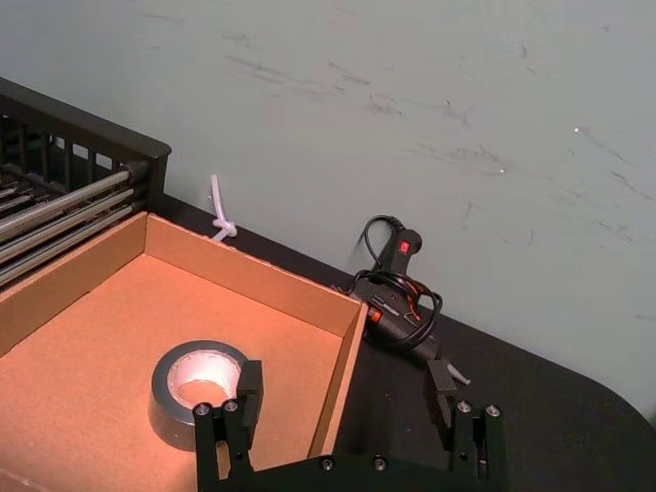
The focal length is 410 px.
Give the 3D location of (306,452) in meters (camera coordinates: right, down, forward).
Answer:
(-0.014, 0.121, 0.243)

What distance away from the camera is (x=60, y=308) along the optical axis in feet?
0.889

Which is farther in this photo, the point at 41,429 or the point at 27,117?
the point at 27,117

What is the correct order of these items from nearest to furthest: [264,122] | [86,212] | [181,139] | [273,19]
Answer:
[86,212], [273,19], [264,122], [181,139]

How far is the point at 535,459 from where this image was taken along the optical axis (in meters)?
0.293

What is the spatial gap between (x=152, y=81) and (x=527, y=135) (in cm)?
35.8

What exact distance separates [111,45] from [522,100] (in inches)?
15.44

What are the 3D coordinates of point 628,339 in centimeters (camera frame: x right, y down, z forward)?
(28.5, 8.4, 38.1)

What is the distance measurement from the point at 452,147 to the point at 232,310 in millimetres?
233

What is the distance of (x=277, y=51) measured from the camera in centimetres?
35.8

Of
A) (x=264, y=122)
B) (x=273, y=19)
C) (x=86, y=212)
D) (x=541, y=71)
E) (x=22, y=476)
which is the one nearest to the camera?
(x=22, y=476)

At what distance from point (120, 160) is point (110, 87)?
0.154 metres

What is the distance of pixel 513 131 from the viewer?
33.3 cm

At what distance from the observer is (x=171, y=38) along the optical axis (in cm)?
38.0

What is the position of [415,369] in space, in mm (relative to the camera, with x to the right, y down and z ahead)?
(70, 97, 333)

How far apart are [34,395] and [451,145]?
34.5 cm

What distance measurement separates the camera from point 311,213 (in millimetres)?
414

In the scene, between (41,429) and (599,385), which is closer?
(41,429)

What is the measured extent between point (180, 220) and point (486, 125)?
30.2 centimetres

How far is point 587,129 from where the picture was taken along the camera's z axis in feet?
1.042

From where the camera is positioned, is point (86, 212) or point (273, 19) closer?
point (86, 212)

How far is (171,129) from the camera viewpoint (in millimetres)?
420

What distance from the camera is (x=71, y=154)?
0.338 m
